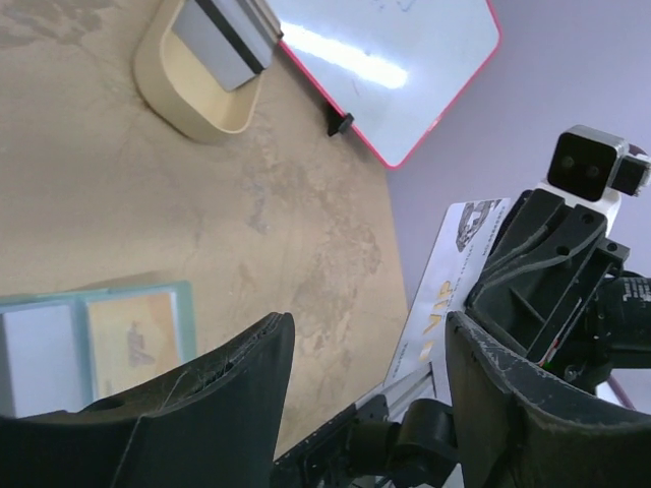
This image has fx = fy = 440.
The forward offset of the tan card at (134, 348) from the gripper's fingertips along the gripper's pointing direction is 3.0 in.
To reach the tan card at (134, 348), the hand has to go left.
